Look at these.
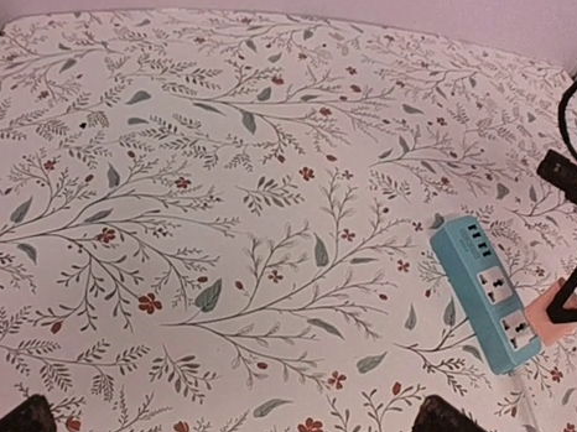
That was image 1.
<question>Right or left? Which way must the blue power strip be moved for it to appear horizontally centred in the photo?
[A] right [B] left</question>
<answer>[B] left</answer>
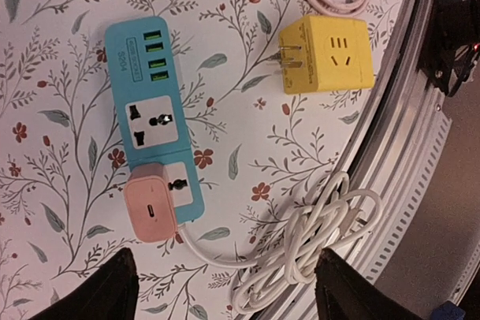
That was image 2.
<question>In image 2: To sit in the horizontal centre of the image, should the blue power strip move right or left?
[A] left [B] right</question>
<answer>[B] right</answer>
